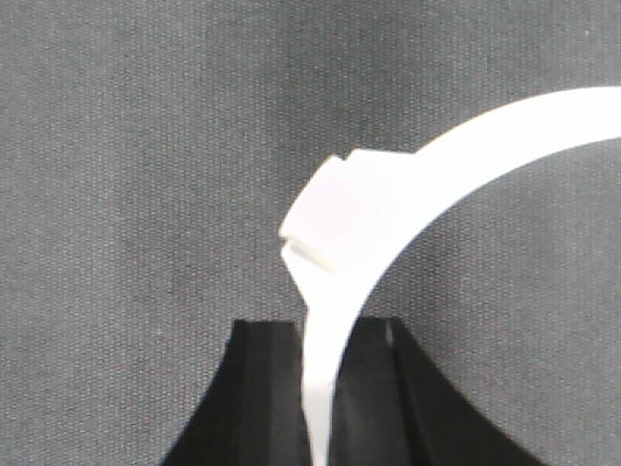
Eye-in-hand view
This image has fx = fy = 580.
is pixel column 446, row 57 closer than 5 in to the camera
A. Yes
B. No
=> B. No
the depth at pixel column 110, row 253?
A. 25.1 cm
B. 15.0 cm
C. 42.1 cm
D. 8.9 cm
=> A. 25.1 cm
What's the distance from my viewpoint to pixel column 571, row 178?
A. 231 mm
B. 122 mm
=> A. 231 mm
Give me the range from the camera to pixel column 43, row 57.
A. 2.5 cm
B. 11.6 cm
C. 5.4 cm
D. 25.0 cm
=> D. 25.0 cm
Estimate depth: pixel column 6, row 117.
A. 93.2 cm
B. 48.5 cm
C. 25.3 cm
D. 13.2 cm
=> C. 25.3 cm
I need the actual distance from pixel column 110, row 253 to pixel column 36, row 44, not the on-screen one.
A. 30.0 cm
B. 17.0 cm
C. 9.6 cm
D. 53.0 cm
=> C. 9.6 cm
